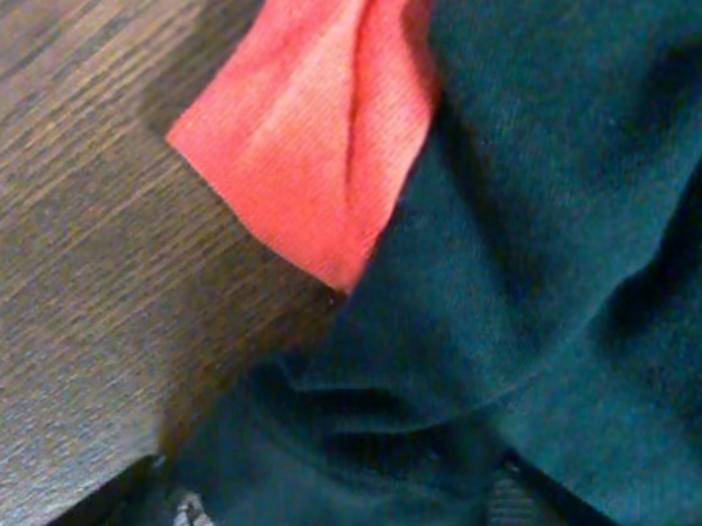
1. My fingers vs the dark garment near (596, 242): how far apart, left to right?
0.037 m right
2. Estimate depth: the dark garment near (596, 242).
roughly 0.072 m
3. by how far is the dark garment near (596, 242) above or below the gripper axis in the wrist cam image
0.047 m up
